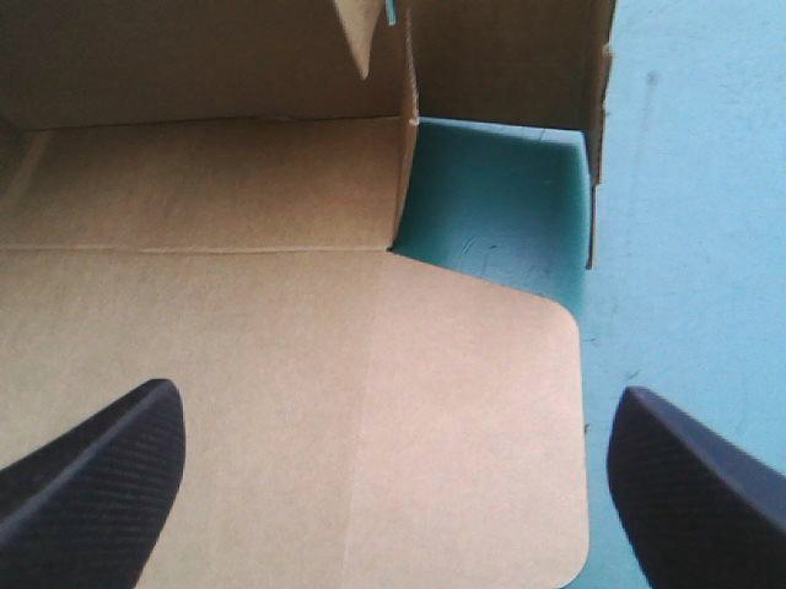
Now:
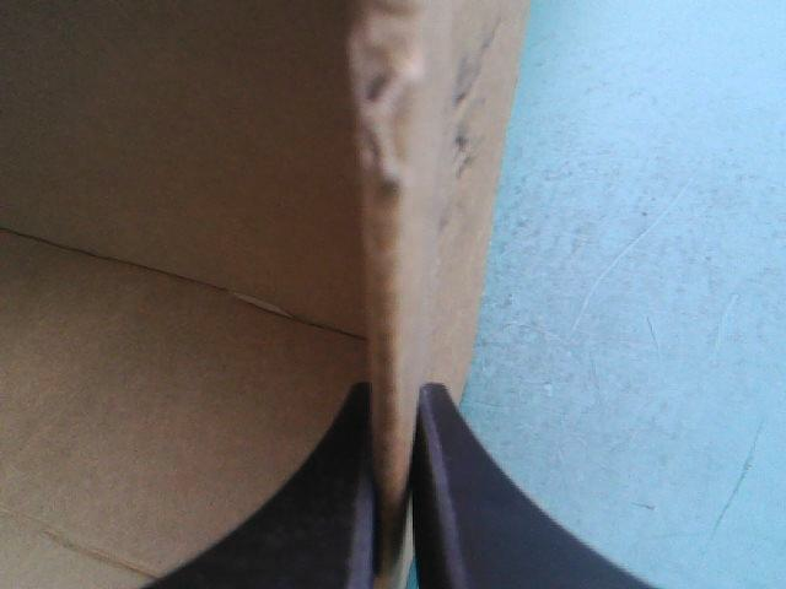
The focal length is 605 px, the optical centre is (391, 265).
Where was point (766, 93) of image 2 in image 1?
out of view
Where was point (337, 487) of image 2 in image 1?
on the gripper
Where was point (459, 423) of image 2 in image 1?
on the gripper
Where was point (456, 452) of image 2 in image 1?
on the gripper
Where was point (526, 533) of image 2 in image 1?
on the gripper
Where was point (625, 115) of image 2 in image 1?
out of view
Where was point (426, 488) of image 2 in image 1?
on the gripper
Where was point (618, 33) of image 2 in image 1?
out of view
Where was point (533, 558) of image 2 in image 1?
on the gripper
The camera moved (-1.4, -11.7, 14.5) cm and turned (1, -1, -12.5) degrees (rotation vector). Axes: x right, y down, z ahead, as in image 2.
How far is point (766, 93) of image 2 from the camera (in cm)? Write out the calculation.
Same point in image 1: out of view, so can't triangulate
Depth by eye ≈ 29.7 cm
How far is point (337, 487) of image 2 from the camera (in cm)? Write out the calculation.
Same point in image 1: it moves with the camera, so can't triangulate
Depth by eye ≈ 8.1 cm
